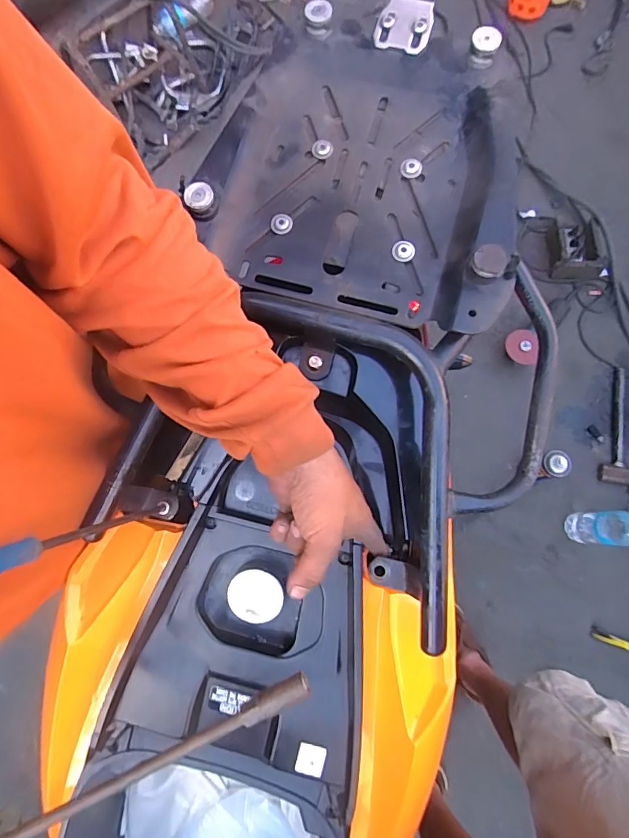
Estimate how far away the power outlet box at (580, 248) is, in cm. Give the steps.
Opposite edges: (577, 224), (577, 282)
True span ~ 16.8 cm
Span in pixels = 282 - 224 = 58 px
Focal length ~ 450 px
Distance = focal length * true span / span in pixels = 450 * 16.8 / 58 = 130.3 cm
